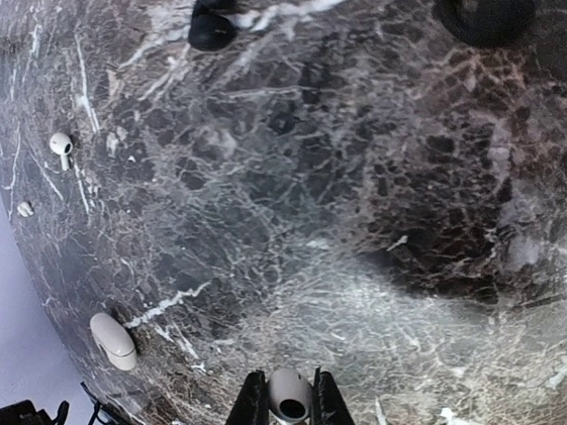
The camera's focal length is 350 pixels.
Operator: Work out how far pixel (183, 4) is from pixel (215, 185).
Options: 0.021 m | 0.079 m | 0.041 m | 0.011 m
Robot: 0.079 m
Operator: What is the Euclidean distance between pixel (113, 260) and pixel (17, 253)?
Options: 0.760 m | 1.222 m | 0.473 m | 1.965 m
Robot: 0.473 m
Operator: Estimate how far from the lens pixel (406, 285) is.
Options: 0.052 m | 0.025 m | 0.108 m
Robot: 0.108 m
